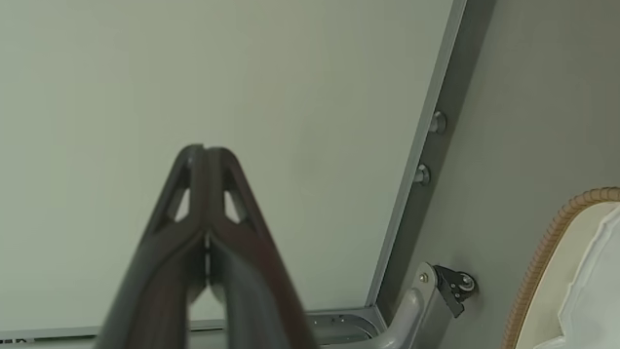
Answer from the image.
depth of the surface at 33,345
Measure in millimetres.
Roughly 782 millimetres.
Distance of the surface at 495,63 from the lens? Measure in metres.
Roughly 0.740 metres.
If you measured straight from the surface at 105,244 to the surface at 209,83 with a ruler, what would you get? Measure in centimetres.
Roughly 32.9 centimetres.
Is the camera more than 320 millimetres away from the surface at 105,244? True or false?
True.
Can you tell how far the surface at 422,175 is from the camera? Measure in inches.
Roughly 35.8 inches.
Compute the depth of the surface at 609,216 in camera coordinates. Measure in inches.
Roughly 17.7 inches.
